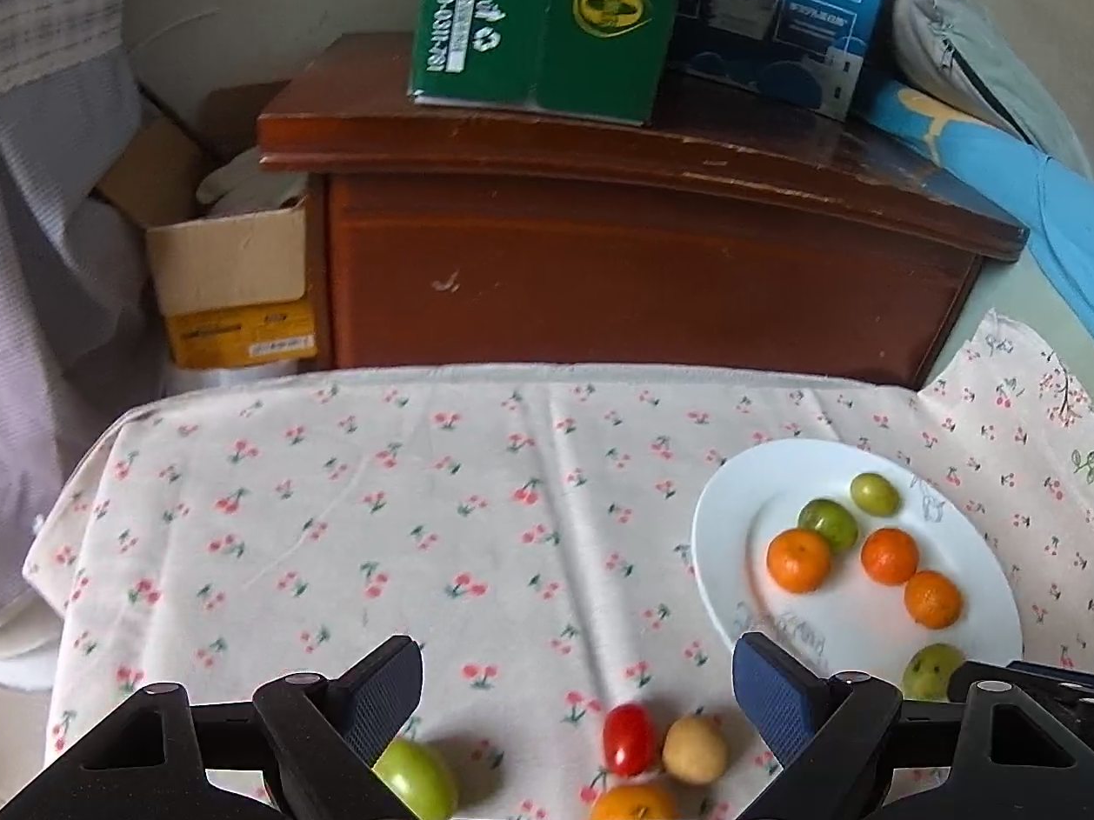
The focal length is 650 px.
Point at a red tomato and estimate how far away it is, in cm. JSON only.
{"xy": [628, 739], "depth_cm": 23.5}
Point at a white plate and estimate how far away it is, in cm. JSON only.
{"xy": [978, 629], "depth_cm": 31.1}
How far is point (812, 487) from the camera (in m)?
0.366
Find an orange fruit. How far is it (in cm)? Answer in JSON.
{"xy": [632, 804], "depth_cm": 20.6}
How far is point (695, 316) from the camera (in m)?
0.391
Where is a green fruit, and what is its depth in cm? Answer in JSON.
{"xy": [416, 776], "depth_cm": 20.2}
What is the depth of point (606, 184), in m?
0.308
